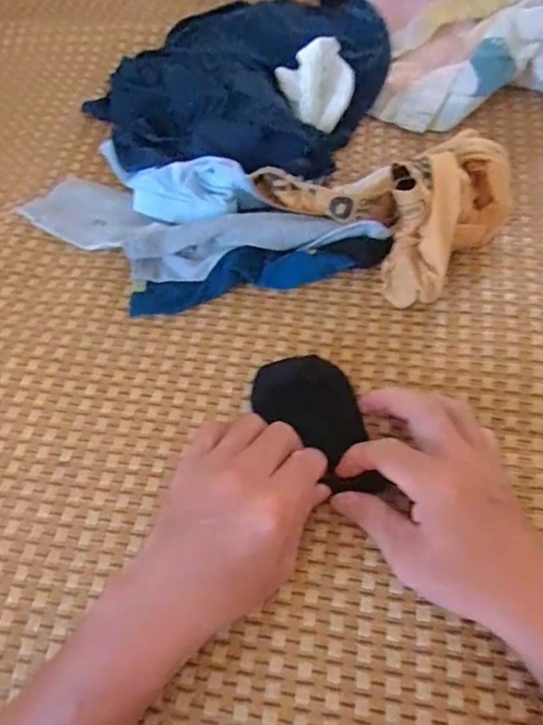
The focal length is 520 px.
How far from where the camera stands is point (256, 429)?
0.352 m

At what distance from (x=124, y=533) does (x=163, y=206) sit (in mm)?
294

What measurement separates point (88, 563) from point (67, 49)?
2.053 ft

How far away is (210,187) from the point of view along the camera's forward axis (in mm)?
462

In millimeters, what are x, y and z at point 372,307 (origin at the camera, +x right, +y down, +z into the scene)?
(87, -47, 451)

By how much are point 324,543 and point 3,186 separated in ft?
1.632

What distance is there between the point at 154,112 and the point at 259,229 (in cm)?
20.5

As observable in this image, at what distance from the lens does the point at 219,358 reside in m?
0.436

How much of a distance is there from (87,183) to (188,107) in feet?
0.424

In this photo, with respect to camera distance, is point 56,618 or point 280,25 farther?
point 280,25

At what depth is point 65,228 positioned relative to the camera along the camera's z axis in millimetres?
512

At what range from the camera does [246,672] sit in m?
0.325

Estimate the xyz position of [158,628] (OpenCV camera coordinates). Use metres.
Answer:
(-0.063, 0.148, 0.286)

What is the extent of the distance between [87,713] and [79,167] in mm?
507

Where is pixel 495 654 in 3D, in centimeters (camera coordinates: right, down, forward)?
(14.2, 18.4, 32.6)

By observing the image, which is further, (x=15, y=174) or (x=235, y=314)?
(x=15, y=174)

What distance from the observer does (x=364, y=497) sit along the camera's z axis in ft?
1.163

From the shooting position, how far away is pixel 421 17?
60.7cm

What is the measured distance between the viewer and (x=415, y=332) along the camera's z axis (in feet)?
1.425

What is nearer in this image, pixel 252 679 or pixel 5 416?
pixel 252 679

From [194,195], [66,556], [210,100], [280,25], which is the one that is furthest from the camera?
[280,25]

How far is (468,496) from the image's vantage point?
0.310 m

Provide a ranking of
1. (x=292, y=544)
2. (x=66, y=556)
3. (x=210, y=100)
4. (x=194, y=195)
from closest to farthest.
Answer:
(x=292, y=544)
(x=66, y=556)
(x=194, y=195)
(x=210, y=100)
